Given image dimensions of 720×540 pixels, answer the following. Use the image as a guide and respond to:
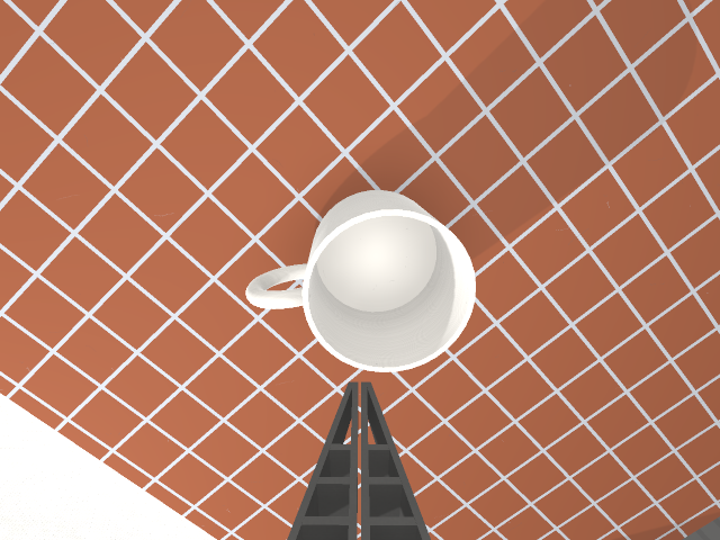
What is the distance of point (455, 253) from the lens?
22.4cm

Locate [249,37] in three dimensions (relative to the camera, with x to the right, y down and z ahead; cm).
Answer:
(-6.6, -13.8, 23.8)

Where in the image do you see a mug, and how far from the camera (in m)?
[378,284], 0.286 m

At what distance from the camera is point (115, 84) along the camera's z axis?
24.2 centimetres

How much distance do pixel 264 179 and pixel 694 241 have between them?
12.25 inches

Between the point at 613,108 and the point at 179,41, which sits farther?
the point at 613,108

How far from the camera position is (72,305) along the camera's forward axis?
0.931 feet

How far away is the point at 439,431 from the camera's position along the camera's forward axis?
0.334 meters

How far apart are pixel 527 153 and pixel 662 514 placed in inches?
14.52

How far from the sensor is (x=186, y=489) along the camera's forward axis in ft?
1.112

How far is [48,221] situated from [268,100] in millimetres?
166

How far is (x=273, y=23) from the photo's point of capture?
0.776ft

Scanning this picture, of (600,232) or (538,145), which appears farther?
(600,232)

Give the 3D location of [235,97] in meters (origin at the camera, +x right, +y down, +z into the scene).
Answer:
(-0.077, -0.107, 0.248)

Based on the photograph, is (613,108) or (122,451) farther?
(122,451)

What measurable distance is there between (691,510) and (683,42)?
15.91 inches

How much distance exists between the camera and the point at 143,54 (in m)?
0.238

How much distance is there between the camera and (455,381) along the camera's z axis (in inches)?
12.58
